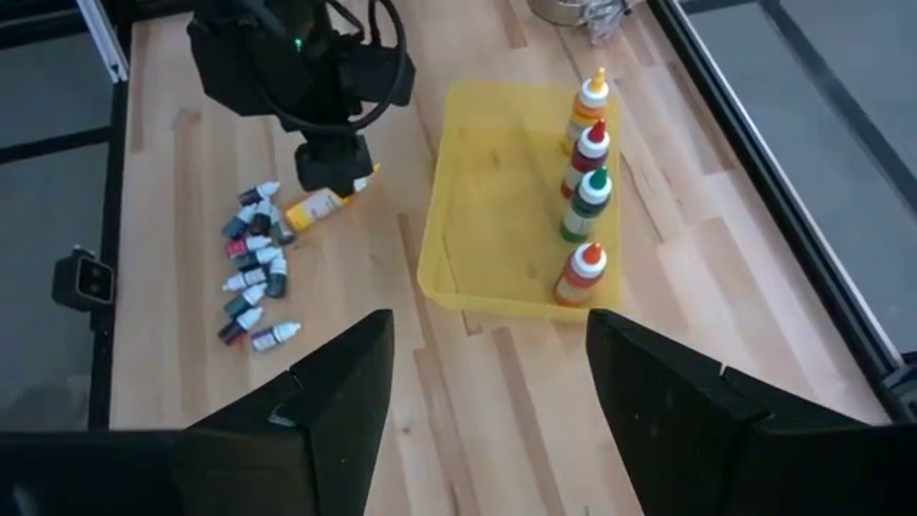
> Is the white cap at (x=250, y=317) more or less of a hazard to an arm working on the left side of the view than to one on the right?
Options: more | less
more
> If I tell the robot to shift its gripper rightward in the camera frame, will that help it reach the white cap at (x=250, y=317)?
Options: no | yes
no
